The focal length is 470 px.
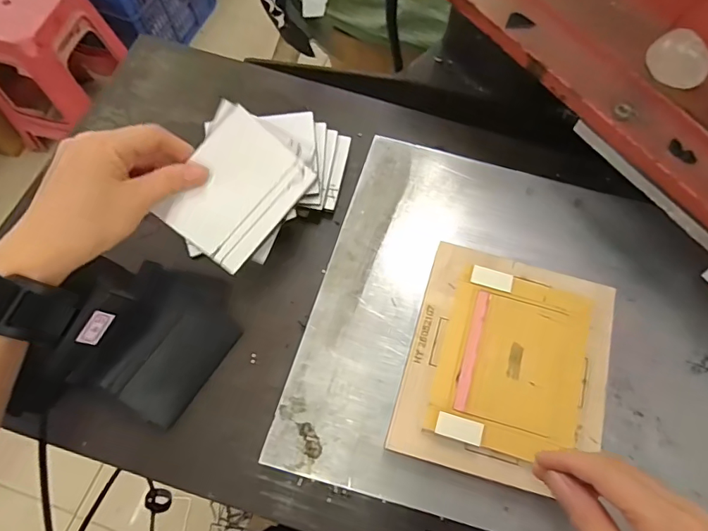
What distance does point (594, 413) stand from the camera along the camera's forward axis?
350 mm

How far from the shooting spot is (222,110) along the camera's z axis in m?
0.380

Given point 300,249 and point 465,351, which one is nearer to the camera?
point 465,351

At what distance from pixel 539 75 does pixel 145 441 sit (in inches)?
17.98

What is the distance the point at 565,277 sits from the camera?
1.298 feet

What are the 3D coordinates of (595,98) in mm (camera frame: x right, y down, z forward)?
(202, -139, 374)

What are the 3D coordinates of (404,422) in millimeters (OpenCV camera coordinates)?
(39, 120, 355)

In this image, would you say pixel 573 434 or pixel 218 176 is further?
pixel 218 176

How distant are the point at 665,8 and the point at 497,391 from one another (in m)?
0.343

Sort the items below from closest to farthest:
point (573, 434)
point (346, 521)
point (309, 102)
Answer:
point (573, 434) → point (346, 521) → point (309, 102)

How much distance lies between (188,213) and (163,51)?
1.026 feet

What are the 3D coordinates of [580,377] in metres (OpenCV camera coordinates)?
(0.180, 0.088, 0.356)

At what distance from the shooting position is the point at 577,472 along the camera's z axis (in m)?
0.268

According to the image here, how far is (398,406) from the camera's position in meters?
0.362

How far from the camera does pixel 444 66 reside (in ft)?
2.041

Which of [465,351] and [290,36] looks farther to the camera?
[290,36]

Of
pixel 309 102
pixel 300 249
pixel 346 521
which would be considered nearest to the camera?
pixel 346 521

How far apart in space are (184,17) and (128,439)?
1882 mm

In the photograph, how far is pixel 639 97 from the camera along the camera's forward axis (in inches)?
14.22

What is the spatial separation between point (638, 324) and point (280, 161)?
1.138ft

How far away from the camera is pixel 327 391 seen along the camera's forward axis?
1.261 ft

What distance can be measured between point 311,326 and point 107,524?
0.573m

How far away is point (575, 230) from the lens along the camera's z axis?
43.3cm
